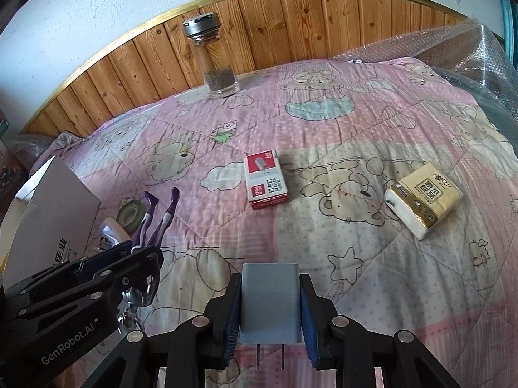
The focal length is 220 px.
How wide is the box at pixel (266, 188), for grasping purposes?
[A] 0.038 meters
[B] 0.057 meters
[A] 0.038 meters
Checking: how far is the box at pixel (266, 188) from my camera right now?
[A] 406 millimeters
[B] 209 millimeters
[B] 209 millimeters
